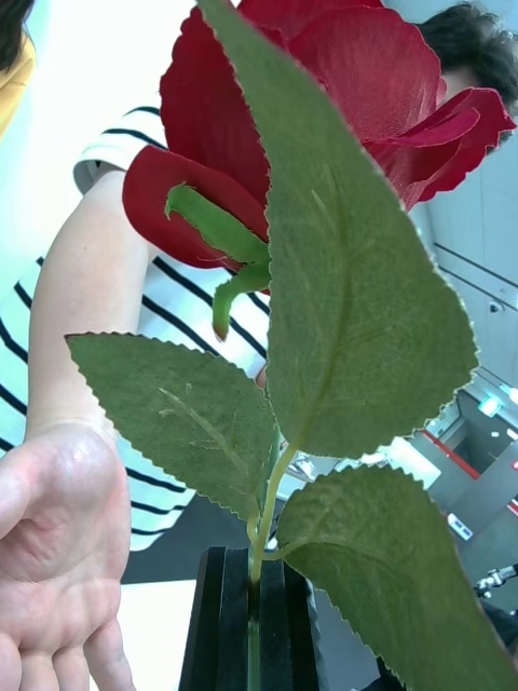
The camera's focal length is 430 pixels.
real distance pixel (490, 478) to pixel (185, 598) (metres)	5.0
farther from camera (pixel (469, 455) vs pixel (161, 650))	pixel (469, 455)
pixel (439, 435) distance from lens (metres)	5.1
